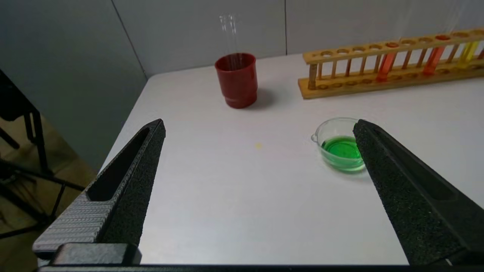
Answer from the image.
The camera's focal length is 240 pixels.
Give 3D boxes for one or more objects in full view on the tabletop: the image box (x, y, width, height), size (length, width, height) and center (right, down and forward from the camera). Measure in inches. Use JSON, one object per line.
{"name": "glass bowl", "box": [311, 117, 54, 55], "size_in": [3.5, 2.9, 1.5], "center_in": [5.7, 0.5, 14.8]}

